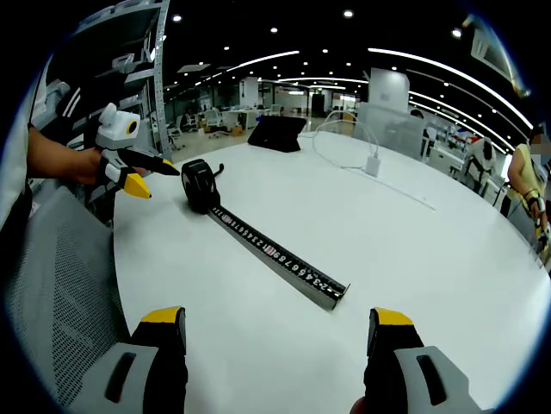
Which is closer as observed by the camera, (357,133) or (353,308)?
(353,308)

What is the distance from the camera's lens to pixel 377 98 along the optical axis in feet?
12.767

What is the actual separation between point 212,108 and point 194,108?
63.6cm

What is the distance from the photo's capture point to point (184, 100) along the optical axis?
4.248 m

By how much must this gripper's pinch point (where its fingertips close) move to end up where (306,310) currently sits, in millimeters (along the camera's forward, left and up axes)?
(41, -25, -30)

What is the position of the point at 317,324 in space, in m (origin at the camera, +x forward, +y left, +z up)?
(0.153, -0.038, -0.102)

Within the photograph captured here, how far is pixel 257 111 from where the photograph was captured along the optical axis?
168.65 inches

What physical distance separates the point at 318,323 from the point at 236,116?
16.768 feet

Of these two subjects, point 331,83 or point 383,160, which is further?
point 331,83

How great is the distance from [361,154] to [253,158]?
1.317 feet

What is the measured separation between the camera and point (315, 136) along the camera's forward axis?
820mm

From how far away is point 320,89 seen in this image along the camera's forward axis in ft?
15.589

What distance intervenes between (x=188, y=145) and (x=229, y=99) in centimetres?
268.7

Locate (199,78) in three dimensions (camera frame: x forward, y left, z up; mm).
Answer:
(4115, 2511, 4450)

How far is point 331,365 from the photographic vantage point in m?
0.118

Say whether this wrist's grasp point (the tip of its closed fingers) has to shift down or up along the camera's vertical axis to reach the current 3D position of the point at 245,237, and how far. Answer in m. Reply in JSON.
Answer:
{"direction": "up", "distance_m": 0.037}

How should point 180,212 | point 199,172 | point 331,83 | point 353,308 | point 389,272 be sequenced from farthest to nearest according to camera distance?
point 331,83 > point 180,212 > point 199,172 > point 389,272 > point 353,308

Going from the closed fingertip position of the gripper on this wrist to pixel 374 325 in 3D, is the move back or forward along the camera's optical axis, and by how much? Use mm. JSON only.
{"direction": "back", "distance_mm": 42}

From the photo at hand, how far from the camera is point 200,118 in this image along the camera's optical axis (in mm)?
4553

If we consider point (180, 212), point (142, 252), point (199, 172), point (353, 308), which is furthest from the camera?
point (180, 212)

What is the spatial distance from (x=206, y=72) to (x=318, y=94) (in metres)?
3.715

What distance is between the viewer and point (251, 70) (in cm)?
442.9

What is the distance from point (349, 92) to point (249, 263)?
642.7 cm

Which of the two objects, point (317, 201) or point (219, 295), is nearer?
point (219, 295)

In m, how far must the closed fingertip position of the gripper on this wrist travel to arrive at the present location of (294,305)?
0.054

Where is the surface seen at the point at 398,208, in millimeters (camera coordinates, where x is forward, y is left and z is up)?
(321, -250, 22)

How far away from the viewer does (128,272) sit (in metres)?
0.186
